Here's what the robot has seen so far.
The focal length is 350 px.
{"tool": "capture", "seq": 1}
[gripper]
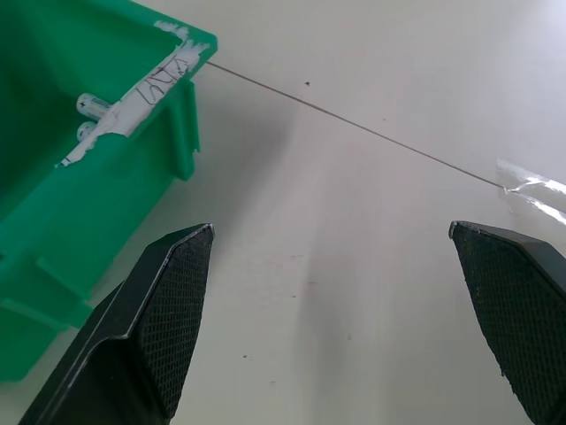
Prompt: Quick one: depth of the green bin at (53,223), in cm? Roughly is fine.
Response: 11

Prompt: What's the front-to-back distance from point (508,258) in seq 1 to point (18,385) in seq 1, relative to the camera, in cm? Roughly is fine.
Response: 7

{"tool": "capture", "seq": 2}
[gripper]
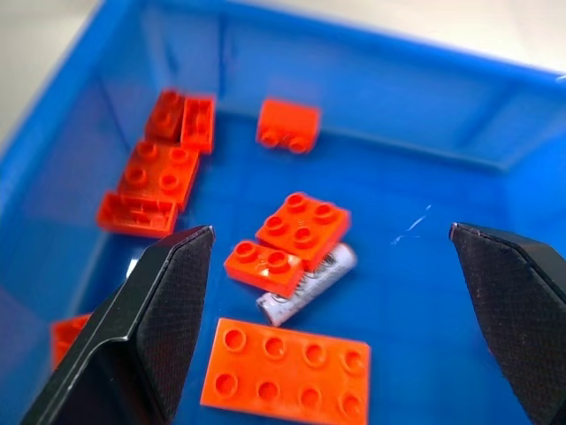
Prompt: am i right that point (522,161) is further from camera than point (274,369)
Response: Yes

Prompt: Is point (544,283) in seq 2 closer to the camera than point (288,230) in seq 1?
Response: Yes

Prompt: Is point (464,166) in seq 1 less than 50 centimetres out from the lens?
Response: Yes

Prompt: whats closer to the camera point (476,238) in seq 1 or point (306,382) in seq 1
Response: point (476,238) in seq 1

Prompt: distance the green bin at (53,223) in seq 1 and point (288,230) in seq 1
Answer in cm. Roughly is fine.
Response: 11

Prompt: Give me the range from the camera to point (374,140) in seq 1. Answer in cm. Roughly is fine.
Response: 23

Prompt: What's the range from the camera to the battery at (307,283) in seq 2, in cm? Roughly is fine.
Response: 16

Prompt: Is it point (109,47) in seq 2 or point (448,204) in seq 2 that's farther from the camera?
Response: point (448,204) in seq 2

